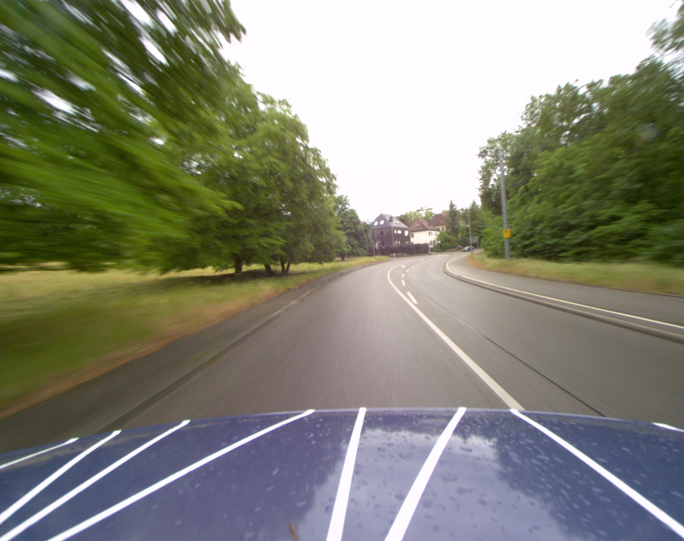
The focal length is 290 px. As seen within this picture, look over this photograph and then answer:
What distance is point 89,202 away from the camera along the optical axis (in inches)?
136

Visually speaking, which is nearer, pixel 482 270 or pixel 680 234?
pixel 680 234

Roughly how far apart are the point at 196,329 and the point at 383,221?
7447 cm

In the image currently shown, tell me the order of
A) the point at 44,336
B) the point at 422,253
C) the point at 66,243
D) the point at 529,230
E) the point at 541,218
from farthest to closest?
1. the point at 422,253
2. the point at 529,230
3. the point at 541,218
4. the point at 66,243
5. the point at 44,336

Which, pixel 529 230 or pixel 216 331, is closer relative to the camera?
pixel 216 331

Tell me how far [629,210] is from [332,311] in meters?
16.6

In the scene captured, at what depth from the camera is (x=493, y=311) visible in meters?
8.29

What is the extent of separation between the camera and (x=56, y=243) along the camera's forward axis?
831cm

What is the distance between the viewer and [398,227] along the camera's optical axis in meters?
78.3

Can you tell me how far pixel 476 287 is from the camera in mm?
14102

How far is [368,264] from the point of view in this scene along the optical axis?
129 feet

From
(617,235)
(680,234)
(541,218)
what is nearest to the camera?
(680,234)

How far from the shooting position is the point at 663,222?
13.8 m

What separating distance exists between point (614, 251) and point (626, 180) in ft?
13.6

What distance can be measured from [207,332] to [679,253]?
1843cm

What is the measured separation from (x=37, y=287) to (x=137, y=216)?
25005 millimetres

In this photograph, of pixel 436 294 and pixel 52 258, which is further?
pixel 436 294

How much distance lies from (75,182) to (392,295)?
10.3 meters

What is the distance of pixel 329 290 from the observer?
14.8 m

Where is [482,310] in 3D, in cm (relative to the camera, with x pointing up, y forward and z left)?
(-119, 845, -420)

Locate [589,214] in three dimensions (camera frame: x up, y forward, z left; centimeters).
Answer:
(319, 1572, -1427)

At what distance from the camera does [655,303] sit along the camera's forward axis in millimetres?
7133

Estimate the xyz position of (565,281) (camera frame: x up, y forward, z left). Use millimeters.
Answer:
(-481, 11692, -9443)
